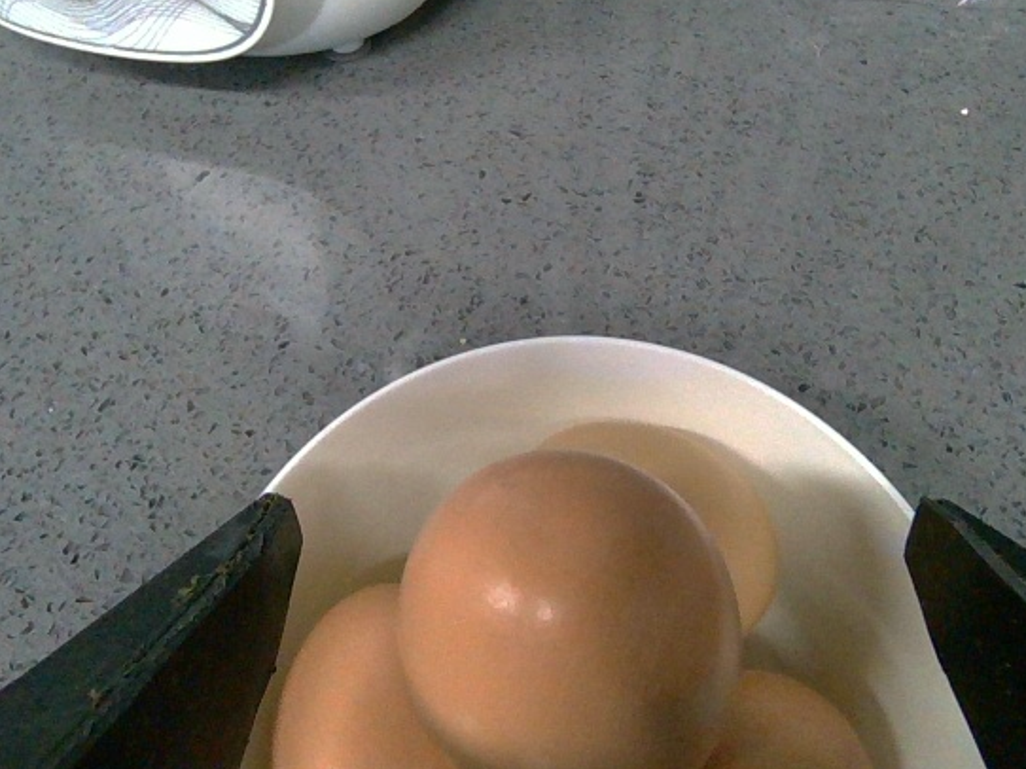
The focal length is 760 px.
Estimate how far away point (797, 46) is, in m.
0.277
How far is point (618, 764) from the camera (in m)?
0.082
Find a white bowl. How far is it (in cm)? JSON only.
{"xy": [477, 408], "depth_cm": 14.3}
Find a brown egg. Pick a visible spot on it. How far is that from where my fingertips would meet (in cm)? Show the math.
Where the fingertips would meet: pixel (586, 519), depth: about 10.0 cm
Brown egg: pixel (570, 625), depth: about 8.0 cm
Forward = object depth - fingertip depth = 8.0 - 10.0 = -2.0 cm
Right of the fingertips: about -0.3 cm
Down from the fingertips: about 0.7 cm
Straight-line distance = sqrt(forward^2 + right^2 + down^2) = sqrt((-2.0)^2 + (-0.3)^2 + 0.7^2) = 2.1 cm
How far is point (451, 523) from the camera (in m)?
0.087
